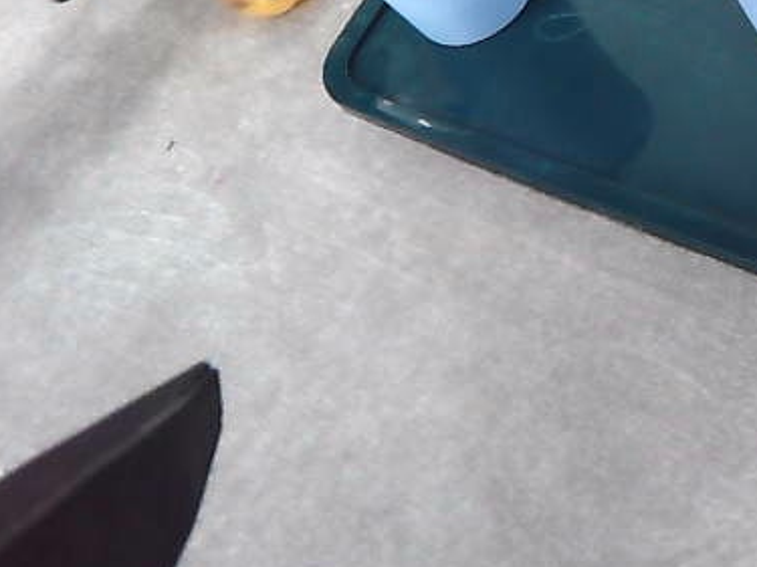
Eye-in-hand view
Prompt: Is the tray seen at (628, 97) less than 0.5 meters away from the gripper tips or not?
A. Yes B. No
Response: A. Yes

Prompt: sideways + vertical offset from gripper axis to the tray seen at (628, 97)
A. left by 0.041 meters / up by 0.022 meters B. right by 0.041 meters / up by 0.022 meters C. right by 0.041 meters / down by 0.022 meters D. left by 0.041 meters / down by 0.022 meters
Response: C. right by 0.041 meters / down by 0.022 meters

